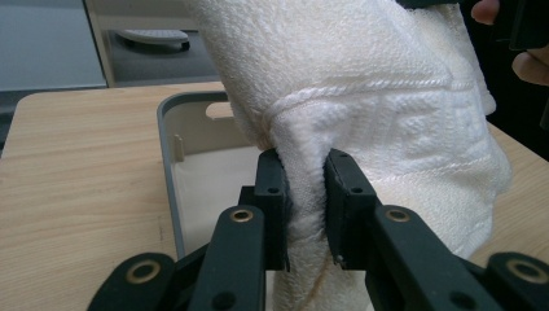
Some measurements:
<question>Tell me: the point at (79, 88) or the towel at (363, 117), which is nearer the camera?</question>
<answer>the towel at (363, 117)</answer>
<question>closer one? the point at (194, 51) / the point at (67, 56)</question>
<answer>the point at (67, 56)</answer>
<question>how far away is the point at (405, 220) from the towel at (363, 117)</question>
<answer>4.7 centimetres</answer>
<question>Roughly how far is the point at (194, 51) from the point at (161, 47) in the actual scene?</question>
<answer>21.2 centimetres</answer>
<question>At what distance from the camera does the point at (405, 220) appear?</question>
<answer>6.7 centimetres</answer>
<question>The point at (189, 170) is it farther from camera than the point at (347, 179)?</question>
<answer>yes</answer>
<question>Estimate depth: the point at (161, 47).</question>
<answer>180.8 centimetres</answer>
